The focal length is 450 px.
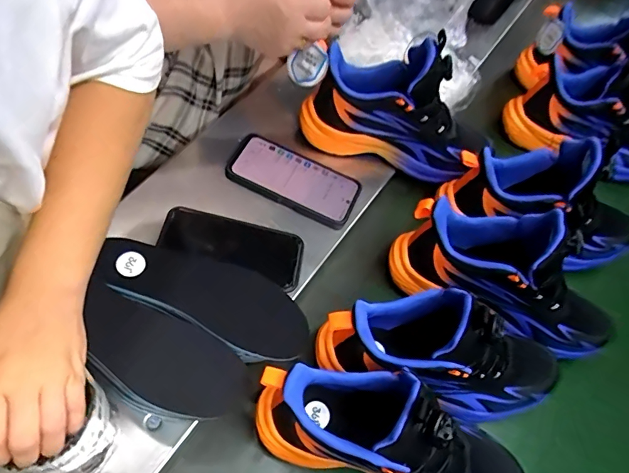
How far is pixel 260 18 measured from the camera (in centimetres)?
49.1

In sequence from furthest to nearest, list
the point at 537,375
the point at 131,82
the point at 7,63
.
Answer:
the point at 537,375, the point at 131,82, the point at 7,63

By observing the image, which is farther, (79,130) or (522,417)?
(522,417)

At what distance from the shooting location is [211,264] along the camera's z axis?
0.444 metres

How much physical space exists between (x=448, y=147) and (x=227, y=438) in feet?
1.443

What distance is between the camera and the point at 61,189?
300 mm

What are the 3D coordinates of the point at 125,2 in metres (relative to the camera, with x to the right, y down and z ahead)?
(-0.121, -0.148, 0.288)

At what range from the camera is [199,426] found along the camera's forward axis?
42.4 centimetres

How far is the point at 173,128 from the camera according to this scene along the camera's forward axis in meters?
0.660

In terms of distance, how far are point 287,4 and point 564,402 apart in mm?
539

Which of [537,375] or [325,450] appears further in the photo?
[537,375]

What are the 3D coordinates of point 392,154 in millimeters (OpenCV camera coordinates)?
(100, -107, 635)

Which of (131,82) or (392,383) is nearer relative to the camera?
(131,82)

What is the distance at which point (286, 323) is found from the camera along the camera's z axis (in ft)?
1.415

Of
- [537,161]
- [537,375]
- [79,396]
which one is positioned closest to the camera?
[79,396]

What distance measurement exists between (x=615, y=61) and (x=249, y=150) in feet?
1.760

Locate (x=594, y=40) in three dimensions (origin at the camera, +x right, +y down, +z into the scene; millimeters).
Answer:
(426, -298, 797)

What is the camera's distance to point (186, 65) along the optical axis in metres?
0.607

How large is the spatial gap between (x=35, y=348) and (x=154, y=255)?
0.171 m

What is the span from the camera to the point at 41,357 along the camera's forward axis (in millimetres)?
269

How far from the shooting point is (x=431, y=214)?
50.4cm

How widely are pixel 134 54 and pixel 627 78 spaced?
67.4 cm

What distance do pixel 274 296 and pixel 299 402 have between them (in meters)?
0.112
